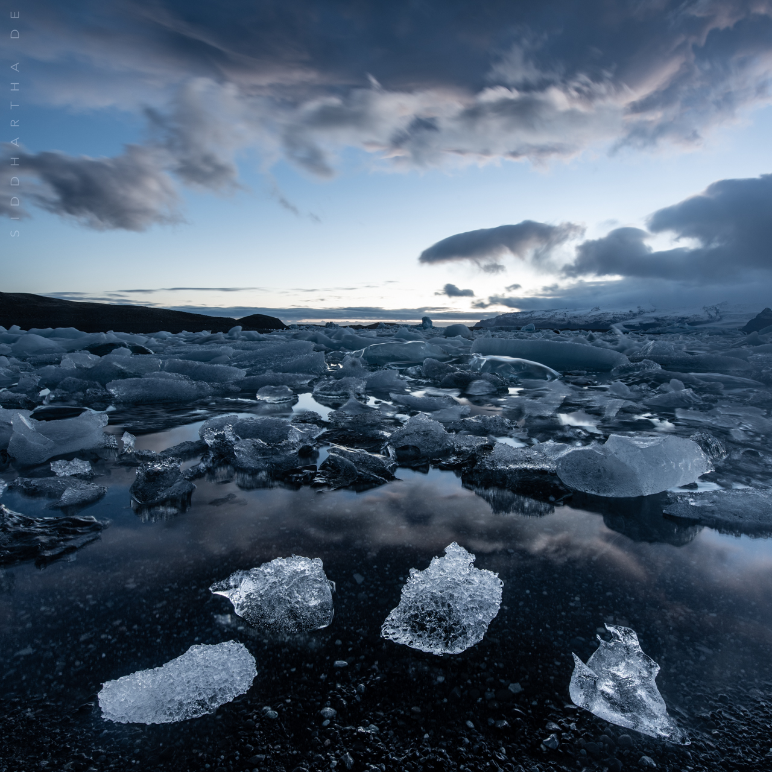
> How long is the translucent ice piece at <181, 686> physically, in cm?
25.0 cm
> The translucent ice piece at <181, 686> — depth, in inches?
31.3 in
